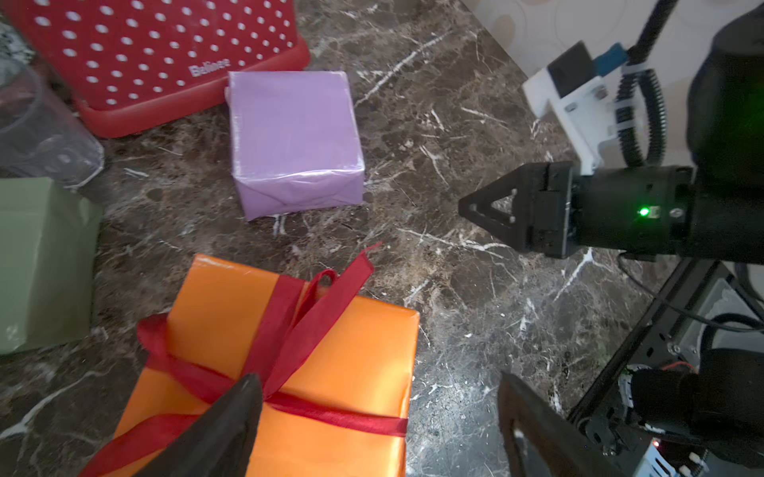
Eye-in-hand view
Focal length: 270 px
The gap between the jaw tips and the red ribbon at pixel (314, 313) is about 10.3 centimeters.
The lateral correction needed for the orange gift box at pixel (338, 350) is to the left.
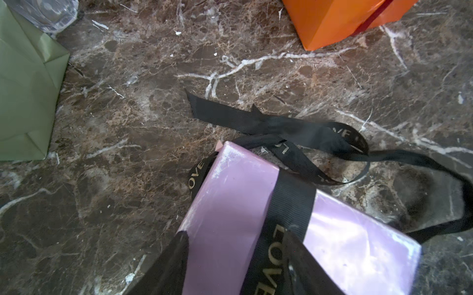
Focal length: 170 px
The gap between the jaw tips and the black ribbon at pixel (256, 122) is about 12.6 centimeters.
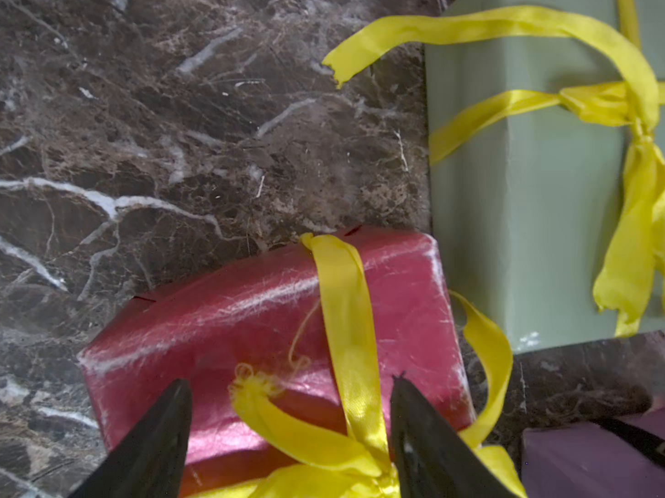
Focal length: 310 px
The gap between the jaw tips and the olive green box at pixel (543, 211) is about 13.8 centimeters.
